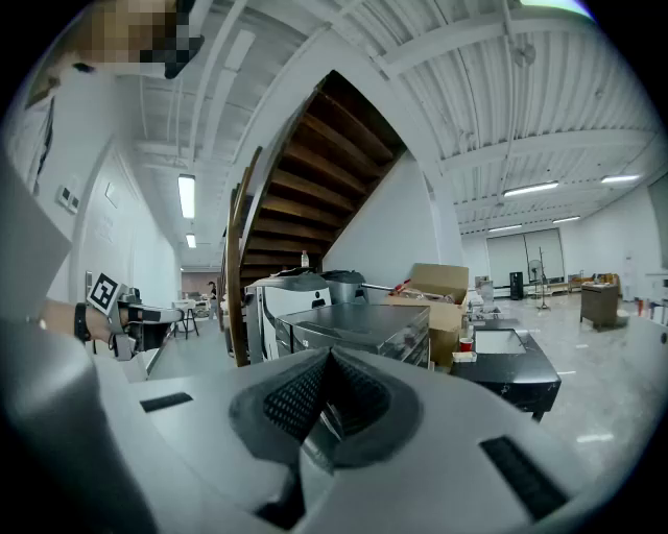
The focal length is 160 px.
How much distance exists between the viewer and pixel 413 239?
1.606 metres

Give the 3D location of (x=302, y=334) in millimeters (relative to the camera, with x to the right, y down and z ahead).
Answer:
(-118, 236, 553)

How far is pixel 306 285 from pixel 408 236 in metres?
1.256

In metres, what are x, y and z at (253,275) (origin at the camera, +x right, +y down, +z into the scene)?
(-1.108, 0.074, 2.015)

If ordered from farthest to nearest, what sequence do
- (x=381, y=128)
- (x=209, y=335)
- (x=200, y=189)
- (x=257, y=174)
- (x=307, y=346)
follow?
(x=209, y=335), (x=200, y=189), (x=257, y=174), (x=381, y=128), (x=307, y=346)

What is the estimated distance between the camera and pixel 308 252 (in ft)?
7.316

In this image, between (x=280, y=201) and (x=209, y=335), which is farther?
(x=209, y=335)

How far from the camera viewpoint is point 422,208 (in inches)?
60.37

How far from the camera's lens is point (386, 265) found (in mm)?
1809

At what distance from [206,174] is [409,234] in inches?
104.47

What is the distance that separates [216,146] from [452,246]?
9.807 ft

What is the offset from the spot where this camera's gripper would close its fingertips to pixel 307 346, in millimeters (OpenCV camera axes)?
(-88, 219, 418)

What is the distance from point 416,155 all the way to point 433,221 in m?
0.794

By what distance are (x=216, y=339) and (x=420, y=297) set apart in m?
3.410

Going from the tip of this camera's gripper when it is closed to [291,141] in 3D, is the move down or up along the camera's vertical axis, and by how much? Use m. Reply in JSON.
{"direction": "up", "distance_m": 1.141}

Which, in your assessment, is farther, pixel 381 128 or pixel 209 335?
pixel 209 335

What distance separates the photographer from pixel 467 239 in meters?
3.816

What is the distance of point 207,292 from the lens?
153.61 inches

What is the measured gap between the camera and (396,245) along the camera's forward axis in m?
1.731

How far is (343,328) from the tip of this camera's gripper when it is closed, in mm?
447

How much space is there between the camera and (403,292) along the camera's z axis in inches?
44.01

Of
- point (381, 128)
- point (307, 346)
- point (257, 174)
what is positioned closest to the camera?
point (307, 346)

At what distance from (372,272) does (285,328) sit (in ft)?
4.839

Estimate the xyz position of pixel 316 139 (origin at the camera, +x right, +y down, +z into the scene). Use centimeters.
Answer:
(-14.9, -112.2, 111.3)

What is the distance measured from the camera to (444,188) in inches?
70.42

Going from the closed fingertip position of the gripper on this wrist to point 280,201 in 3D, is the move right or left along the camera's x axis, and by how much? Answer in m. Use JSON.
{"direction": "left", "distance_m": 0.537}

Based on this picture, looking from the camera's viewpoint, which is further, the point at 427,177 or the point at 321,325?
the point at 427,177
